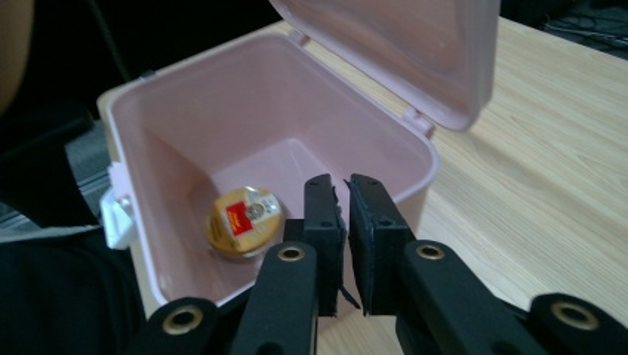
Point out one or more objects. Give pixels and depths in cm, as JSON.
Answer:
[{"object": "box", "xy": [184, 117], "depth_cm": 29.9}, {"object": "tin", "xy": [243, 221], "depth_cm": 28.5}]

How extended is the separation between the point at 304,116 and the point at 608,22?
78.35 inches

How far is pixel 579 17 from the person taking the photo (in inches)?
63.46

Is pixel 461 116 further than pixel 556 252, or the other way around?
pixel 556 252

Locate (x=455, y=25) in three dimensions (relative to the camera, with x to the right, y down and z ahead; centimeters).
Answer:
(6.3, -6.7, 14.1)

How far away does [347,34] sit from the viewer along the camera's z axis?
22.8 cm

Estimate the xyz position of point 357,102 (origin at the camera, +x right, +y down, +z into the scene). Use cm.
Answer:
(3.2, -5.3, 23.1)

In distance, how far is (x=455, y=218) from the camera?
0.945 feet

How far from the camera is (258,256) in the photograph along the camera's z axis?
27.8 centimetres

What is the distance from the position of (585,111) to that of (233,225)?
391 mm

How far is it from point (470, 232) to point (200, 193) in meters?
0.26

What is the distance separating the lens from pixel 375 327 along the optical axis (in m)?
0.24

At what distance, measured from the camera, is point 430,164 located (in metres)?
0.17

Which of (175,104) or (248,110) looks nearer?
(175,104)

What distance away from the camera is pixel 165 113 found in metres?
0.29

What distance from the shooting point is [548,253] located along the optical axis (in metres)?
0.26

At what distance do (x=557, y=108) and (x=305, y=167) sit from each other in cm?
29.0

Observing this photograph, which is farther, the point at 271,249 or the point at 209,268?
the point at 209,268
